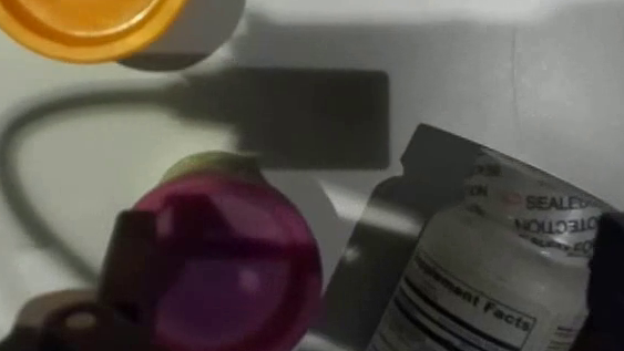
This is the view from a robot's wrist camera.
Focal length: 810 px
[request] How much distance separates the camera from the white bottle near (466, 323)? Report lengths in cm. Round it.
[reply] The depth is 21cm.
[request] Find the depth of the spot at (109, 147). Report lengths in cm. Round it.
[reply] About 23cm.
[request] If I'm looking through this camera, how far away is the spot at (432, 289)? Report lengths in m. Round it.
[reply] Somewhere near 0.22m.
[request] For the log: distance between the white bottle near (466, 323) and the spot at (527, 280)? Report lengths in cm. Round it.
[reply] Roughly 2cm in a straight line.
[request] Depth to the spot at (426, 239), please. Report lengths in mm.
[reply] The camera is 227mm from the spot at (426, 239).
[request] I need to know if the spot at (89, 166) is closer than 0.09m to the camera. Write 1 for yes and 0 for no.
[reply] 0
